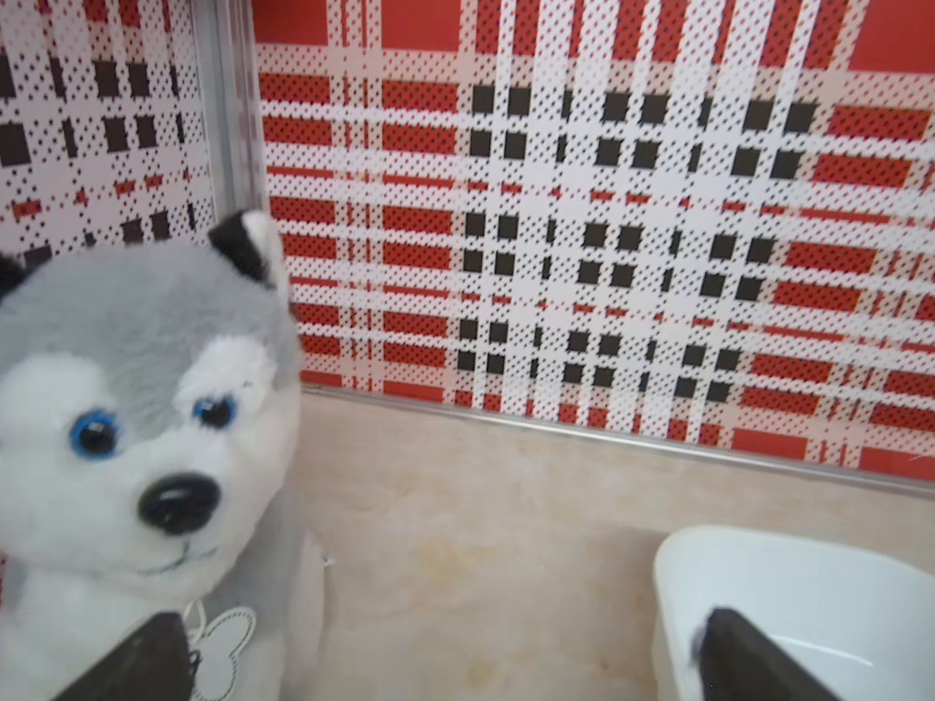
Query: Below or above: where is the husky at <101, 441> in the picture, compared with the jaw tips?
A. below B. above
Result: B.
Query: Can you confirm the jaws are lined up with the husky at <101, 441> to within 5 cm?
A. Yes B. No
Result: B.
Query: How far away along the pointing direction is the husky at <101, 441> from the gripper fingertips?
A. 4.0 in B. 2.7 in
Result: B.
